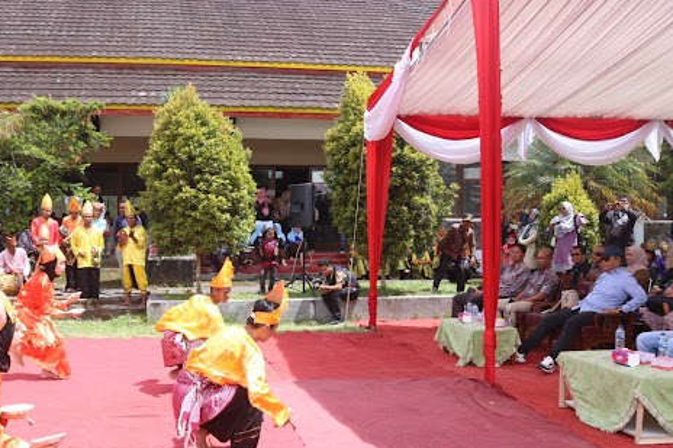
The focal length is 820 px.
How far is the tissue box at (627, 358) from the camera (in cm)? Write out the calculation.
Edge pixels: (611, 354), (640, 360)
Actual span ≈ 21.4 cm
Span in the image = √((640 - 611)² + (360 - 354)²) = 30 px
Distance = focal length × actual span / span in the image = 820 × 21.4 / 30 = 584.9 cm
